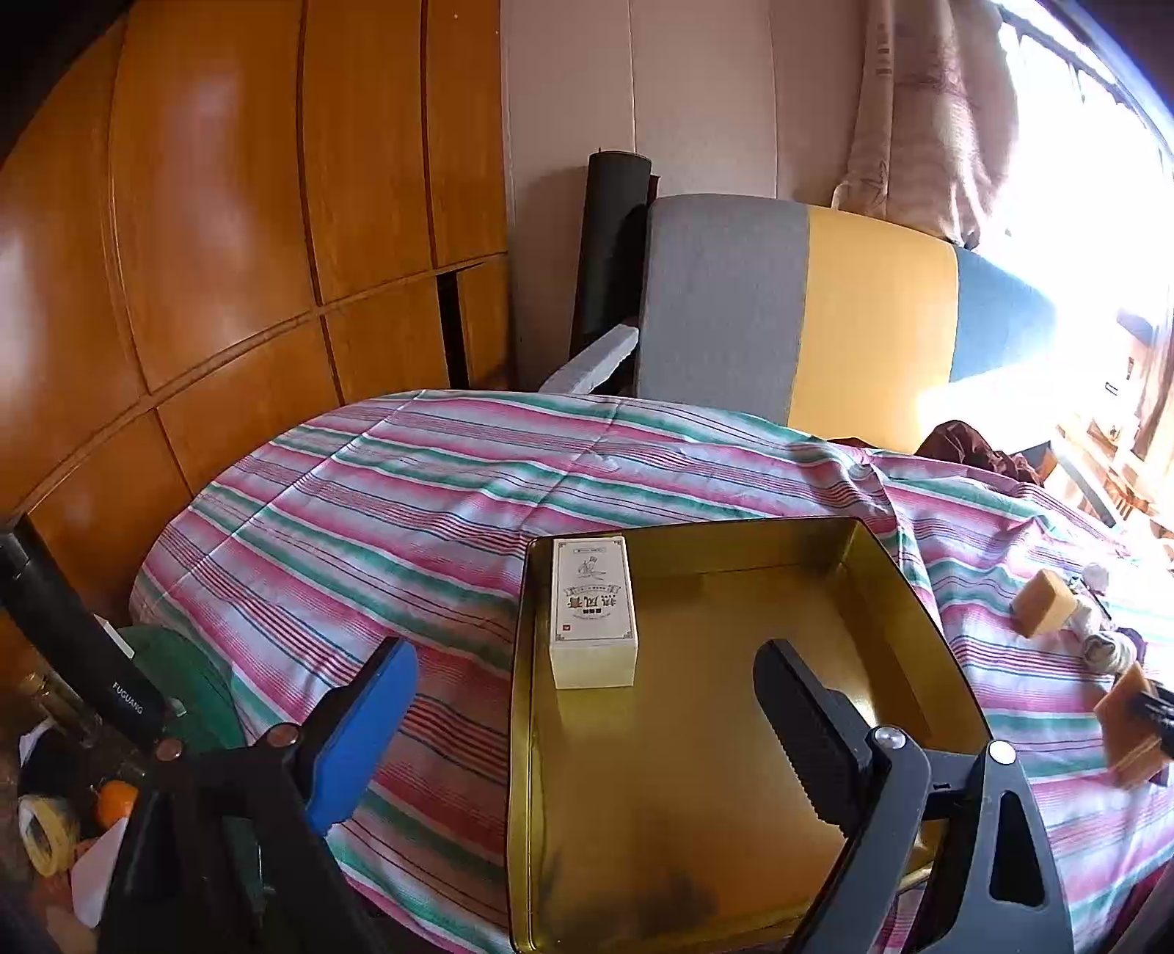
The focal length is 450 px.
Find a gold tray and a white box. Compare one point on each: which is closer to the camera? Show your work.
Gold tray: at (666, 826), depth ≈ 20.3 cm
White box: at (593, 617), depth ≈ 26.8 cm
Comparison: 20.3 < 26.8
Answer: gold tray
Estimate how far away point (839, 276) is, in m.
0.774
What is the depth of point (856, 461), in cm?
50.0
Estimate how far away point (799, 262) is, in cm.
80.1
